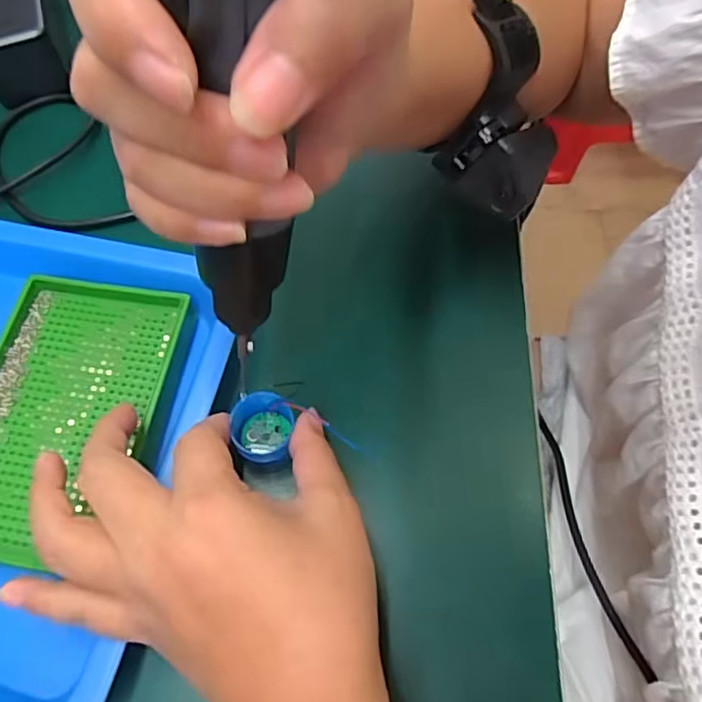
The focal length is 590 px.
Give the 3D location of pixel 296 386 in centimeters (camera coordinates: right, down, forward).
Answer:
(-3.0, 1.8, 31.4)

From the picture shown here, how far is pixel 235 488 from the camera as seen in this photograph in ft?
0.672

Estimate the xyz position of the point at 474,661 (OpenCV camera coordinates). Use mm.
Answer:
(49, 125, 254)

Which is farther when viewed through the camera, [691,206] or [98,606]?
[691,206]

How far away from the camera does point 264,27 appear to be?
12.2 centimetres

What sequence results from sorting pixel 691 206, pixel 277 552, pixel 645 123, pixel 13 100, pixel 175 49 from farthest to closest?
pixel 13 100
pixel 645 123
pixel 691 206
pixel 277 552
pixel 175 49

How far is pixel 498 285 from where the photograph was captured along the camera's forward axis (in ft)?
1.079

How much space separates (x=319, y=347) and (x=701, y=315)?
17.5cm

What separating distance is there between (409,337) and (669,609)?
0.164m

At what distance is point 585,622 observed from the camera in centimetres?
36.5

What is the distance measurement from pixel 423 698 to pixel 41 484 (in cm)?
16.9

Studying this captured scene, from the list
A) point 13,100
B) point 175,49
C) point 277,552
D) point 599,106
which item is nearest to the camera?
point 175,49

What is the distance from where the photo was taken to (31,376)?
0.284 meters

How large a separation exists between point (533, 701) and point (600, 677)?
12.5 centimetres

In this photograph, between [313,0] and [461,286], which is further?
[461,286]

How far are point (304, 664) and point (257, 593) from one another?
0.025 metres

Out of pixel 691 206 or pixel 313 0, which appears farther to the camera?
pixel 691 206

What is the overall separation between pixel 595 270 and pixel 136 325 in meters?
1.263

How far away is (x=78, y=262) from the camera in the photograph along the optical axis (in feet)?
1.012

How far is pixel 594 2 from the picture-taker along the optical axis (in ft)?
0.927

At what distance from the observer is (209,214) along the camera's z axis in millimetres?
153

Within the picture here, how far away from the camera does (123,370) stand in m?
0.287

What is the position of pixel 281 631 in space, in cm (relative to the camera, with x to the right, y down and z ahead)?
(-2.3, 8.9, 19.3)
